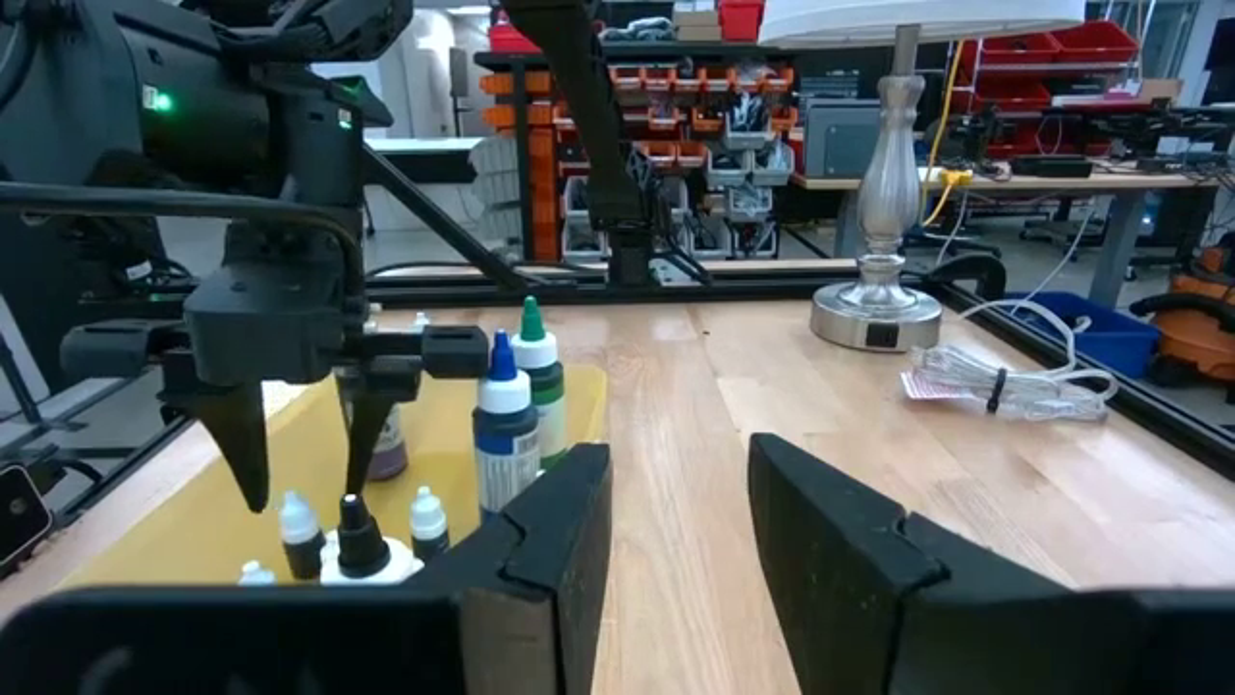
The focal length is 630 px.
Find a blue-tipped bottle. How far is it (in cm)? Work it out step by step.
Location: (504, 416)
Endpoints: (473, 426), (536, 423)
Size in the image = sqrt((536 - 473)^2 + (426 - 423)^2) = 63 px
Physical size: about 3.2 cm
Depth = focal length * physical size / size in the image = 630 * 3.2 / 63 = 32.0 cm
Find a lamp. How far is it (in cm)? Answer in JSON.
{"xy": [873, 315], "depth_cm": 59.3}
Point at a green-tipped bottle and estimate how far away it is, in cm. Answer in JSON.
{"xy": [533, 344], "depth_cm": 36.5}
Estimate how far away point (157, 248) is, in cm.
75.6
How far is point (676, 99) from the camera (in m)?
2.137
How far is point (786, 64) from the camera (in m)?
2.115
